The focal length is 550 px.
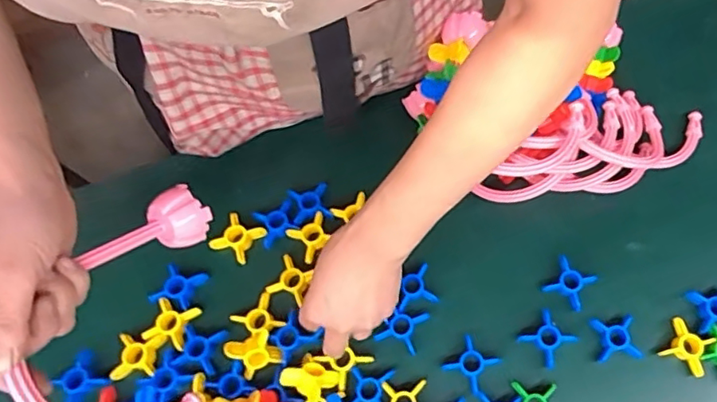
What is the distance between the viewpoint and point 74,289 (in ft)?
1.38

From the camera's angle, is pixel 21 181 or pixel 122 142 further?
pixel 122 142

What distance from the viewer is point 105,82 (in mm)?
1395

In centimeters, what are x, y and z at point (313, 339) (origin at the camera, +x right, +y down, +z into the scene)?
(-3.9, 13.4, 55.5)

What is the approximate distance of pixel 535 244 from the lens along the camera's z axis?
1.887 feet

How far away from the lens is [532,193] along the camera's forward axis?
560 millimetres

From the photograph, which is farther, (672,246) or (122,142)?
(122,142)

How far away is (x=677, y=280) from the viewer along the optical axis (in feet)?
1.77

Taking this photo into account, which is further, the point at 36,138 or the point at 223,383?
the point at 223,383

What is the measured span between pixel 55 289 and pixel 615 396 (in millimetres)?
487

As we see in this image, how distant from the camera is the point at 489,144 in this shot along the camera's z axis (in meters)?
0.38

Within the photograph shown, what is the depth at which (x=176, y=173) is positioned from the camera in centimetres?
71.9

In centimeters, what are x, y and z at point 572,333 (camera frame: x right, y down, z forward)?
(21.8, 13.4, 53.9)

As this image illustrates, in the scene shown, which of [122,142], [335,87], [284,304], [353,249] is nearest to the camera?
[353,249]

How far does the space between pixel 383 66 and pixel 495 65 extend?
6.98 inches

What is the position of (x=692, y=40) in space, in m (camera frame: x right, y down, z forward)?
(0.426, -0.204, 0.643)

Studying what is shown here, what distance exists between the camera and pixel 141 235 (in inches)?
18.70

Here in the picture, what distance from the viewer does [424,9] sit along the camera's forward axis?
49.8cm

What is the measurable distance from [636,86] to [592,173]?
0.17m

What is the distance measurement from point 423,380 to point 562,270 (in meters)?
0.18

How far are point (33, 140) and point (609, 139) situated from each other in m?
0.50

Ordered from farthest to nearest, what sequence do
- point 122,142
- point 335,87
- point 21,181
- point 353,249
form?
point 122,142
point 335,87
point 353,249
point 21,181

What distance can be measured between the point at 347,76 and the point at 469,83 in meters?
0.16
